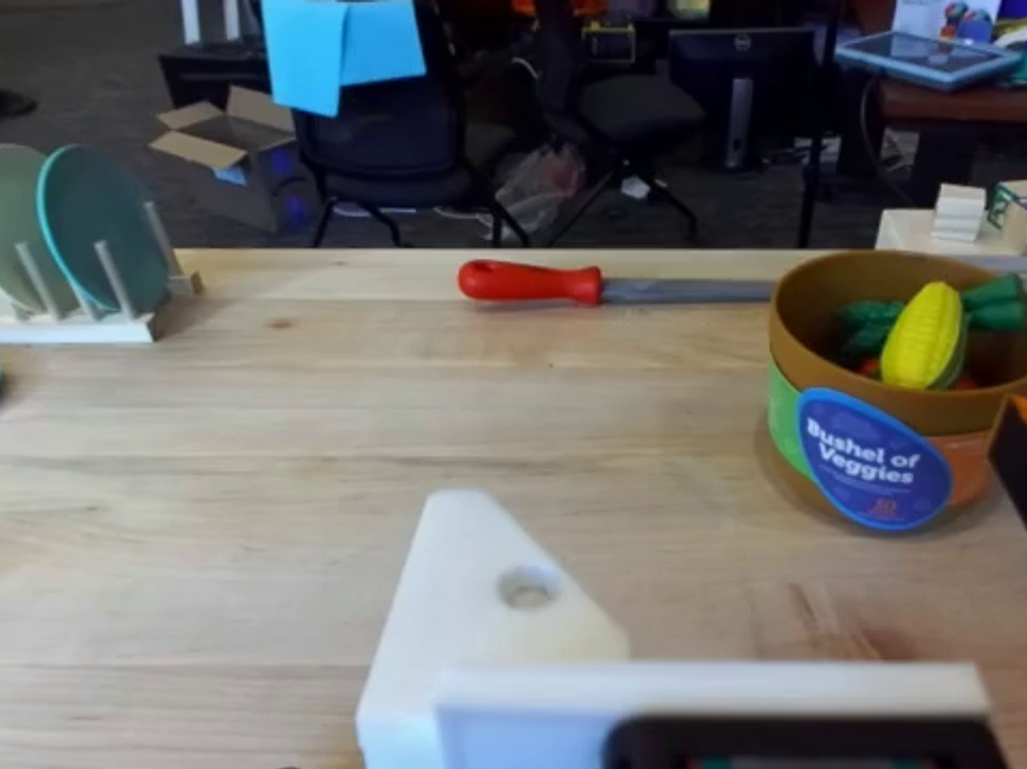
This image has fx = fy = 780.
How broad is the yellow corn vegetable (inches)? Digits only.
1.2
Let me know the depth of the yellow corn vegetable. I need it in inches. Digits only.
14.3
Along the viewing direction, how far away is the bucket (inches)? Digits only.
14.0
